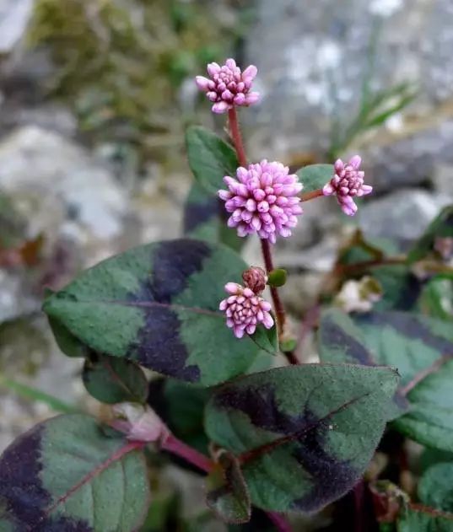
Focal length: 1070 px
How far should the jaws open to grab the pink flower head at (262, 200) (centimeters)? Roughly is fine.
1 cm
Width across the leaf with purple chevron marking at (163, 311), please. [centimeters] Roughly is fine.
2 cm
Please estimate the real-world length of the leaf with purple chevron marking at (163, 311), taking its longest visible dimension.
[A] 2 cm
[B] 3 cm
[B] 3 cm
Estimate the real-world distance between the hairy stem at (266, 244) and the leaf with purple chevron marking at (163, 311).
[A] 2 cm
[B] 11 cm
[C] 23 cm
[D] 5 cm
[A] 2 cm
